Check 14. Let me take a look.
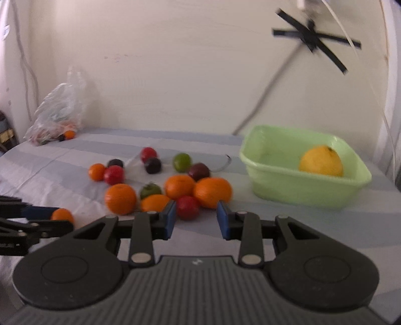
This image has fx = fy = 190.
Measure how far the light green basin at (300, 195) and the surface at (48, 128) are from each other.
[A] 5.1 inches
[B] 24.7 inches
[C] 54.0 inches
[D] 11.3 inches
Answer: B
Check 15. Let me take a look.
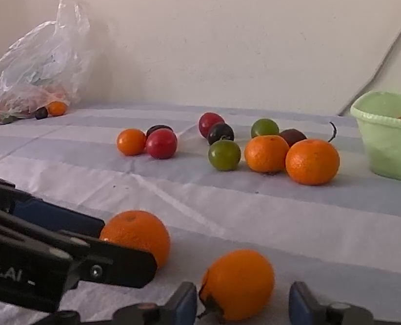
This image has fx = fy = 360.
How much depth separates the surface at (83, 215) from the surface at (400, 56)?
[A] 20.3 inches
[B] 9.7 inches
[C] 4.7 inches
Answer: B
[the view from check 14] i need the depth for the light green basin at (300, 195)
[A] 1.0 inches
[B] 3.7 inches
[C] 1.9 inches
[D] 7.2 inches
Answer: D
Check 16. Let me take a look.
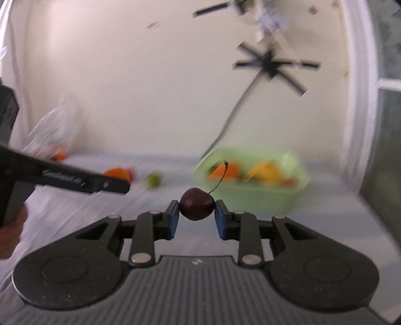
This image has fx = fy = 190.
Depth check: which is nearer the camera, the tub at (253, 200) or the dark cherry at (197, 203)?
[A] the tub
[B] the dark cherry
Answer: B
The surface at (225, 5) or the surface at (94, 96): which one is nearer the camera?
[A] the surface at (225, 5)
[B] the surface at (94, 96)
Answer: A
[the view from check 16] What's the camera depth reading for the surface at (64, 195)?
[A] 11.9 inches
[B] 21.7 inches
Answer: A
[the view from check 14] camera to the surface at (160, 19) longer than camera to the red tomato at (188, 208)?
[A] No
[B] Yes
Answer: B
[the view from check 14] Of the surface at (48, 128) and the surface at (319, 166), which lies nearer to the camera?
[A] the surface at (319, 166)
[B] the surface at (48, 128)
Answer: A
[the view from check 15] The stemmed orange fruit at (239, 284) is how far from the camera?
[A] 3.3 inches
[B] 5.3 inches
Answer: B
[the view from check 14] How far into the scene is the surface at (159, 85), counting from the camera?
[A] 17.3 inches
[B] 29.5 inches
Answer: A
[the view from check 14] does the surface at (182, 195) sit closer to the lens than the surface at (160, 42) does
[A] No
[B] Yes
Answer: B
